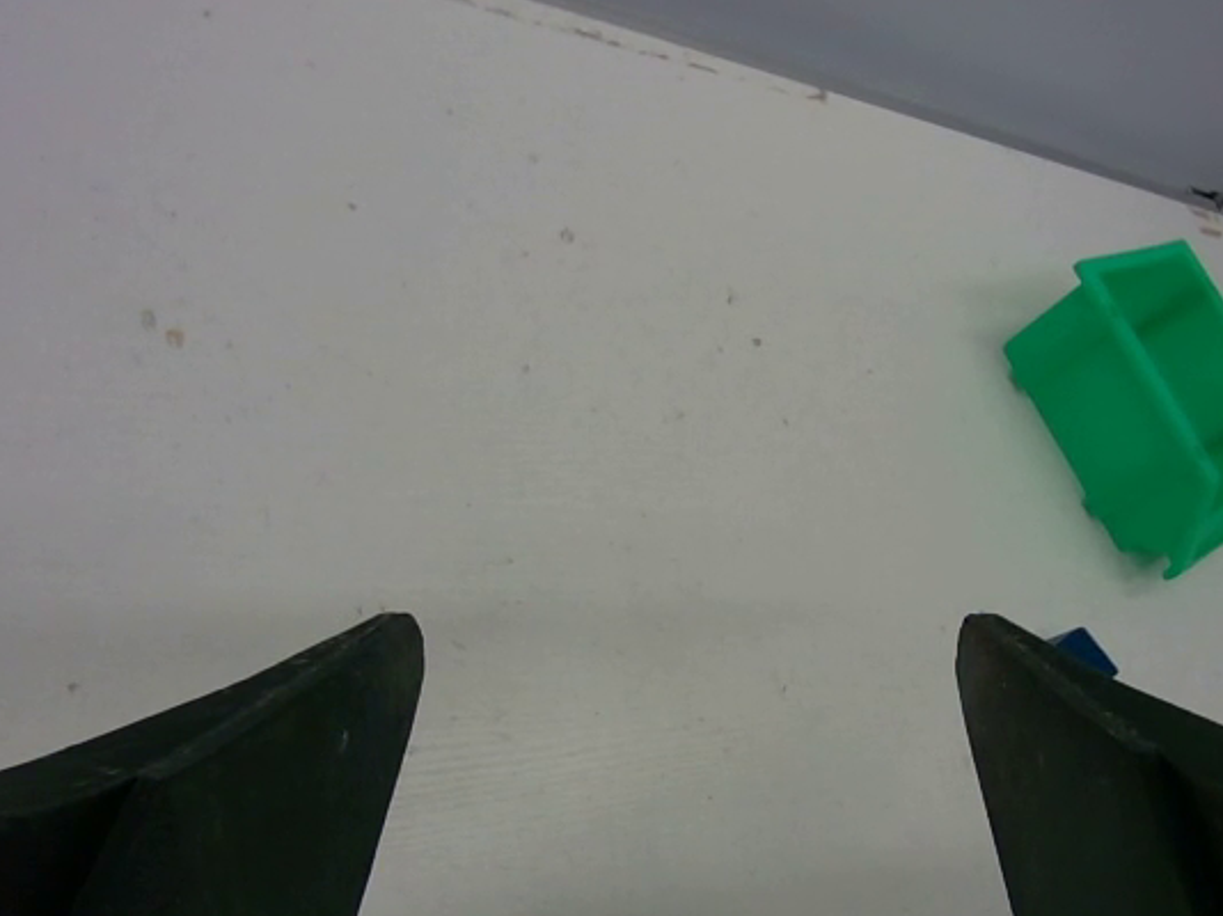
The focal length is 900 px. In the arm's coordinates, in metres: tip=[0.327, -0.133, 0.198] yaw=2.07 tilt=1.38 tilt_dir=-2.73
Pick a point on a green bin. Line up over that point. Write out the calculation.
Green bin: pixel (1155, 397)
Going straight down, the gripper lands at: (454, 862)
Error right in the image ≈ 0.330 m
Error up in the image ≈ 0.254 m
Image right, in the arm's axes = (cos(yaw), sin(yaw)) = (cos(2.07), sin(2.07)) = (-0.479, 0.878)
Image up, in the arm's axes = (-sin(yaw), cos(yaw)) = (-0.878, -0.479)
Move = error right · image right + error up · image up = 0.330 · (-0.479, 0.878) + 0.254 · (-0.878, -0.479) = (-0.381, 0.168) m
Target = tip + move = (0.327, -0.133) + (-0.381, 0.168) = (-0.054, 0.035) m
Length of the move = √((-0.381)² + 0.168²) = 0.416 m
Lined up already (within 0.02 m)? 0.416 ≥ 0.02, so no
